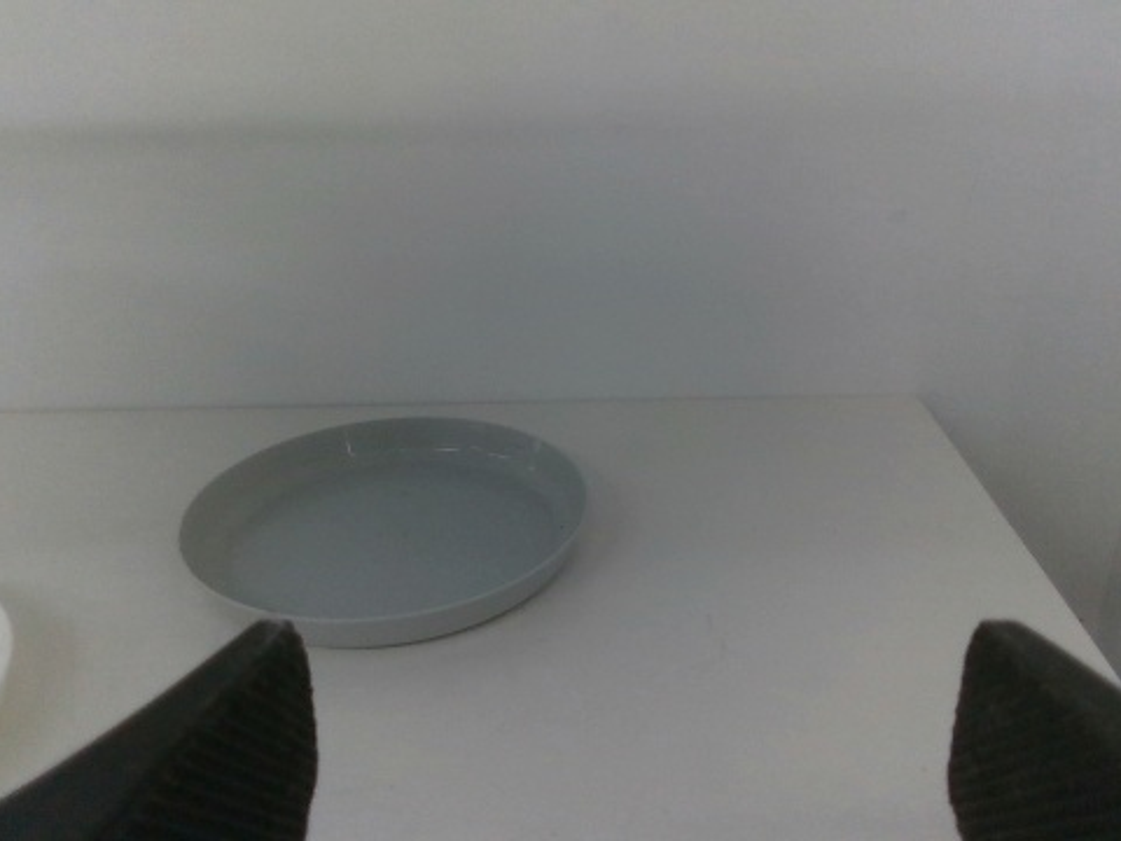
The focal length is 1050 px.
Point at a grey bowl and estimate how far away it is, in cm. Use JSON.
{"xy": [388, 526], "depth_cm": 51.1}
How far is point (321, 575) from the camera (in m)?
0.471
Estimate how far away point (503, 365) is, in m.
0.641
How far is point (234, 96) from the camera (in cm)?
57.1
